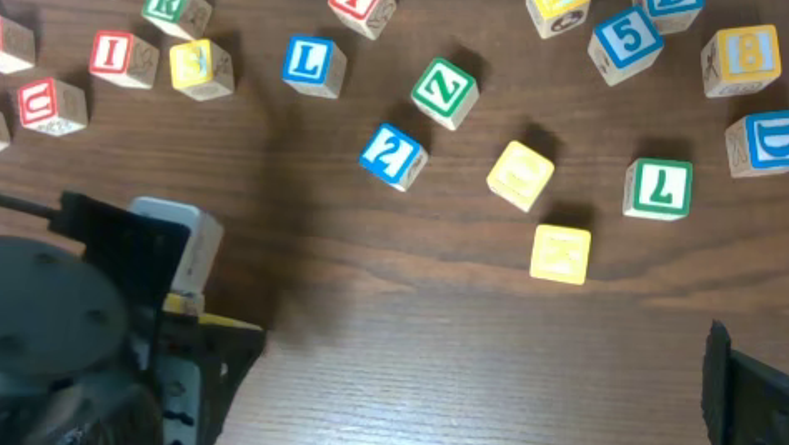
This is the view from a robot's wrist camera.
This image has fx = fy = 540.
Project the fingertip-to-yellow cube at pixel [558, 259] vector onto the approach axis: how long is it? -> Approximately 0.197m
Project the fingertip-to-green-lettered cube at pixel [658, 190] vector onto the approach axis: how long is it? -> Approximately 0.208m
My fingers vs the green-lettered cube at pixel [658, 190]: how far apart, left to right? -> Right: 0.135m
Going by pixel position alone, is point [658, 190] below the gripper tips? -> No
